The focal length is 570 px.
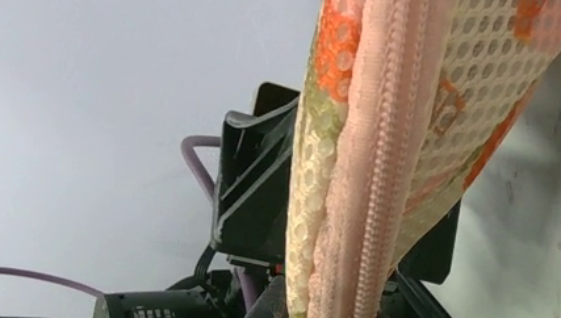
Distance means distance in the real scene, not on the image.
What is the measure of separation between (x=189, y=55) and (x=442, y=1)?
68.1 centimetres

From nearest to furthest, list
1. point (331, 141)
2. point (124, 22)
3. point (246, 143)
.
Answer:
point (331, 141) < point (246, 143) < point (124, 22)

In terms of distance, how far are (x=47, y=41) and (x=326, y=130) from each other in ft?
2.333

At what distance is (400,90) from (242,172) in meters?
0.202

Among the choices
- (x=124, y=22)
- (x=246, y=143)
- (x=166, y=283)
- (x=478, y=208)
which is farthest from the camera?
(x=166, y=283)

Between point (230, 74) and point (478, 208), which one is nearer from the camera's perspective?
point (478, 208)

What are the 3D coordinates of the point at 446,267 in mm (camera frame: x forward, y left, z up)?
(255, -77, -50)

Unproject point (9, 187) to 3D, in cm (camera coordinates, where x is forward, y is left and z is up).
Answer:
(74.9, 33.9, -3.8)

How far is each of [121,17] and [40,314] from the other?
15.70 inches

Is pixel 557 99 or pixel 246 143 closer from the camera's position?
pixel 557 99

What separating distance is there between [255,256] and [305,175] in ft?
0.533

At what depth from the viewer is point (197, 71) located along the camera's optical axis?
2.419 feet

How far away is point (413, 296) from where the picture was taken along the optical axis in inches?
17.83

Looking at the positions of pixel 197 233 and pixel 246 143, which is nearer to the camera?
pixel 246 143

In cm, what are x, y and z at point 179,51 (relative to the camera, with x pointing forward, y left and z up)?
(73.2, 12.2, 13.0)

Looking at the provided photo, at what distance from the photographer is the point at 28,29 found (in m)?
0.720

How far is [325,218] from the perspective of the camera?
8.8 cm

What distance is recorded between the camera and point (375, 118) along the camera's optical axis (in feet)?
0.259

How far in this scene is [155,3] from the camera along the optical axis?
0.721 metres

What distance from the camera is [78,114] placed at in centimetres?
73.9

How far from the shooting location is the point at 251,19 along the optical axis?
72.9 cm

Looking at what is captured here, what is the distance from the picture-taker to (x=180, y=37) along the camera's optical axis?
729mm
